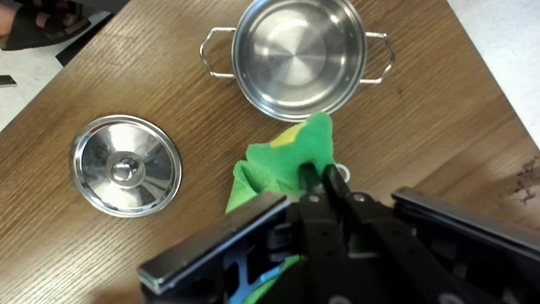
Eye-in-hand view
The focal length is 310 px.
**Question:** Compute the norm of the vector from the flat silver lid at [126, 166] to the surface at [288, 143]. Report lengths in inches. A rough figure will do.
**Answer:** 7 inches

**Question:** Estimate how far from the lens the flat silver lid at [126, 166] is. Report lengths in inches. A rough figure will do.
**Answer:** 11 inches

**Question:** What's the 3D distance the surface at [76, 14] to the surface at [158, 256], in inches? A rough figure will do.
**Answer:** 36 inches

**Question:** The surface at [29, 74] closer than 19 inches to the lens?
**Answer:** no

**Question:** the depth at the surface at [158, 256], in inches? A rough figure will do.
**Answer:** 4 inches

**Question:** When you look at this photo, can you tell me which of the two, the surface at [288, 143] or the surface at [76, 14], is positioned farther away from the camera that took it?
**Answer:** the surface at [76, 14]

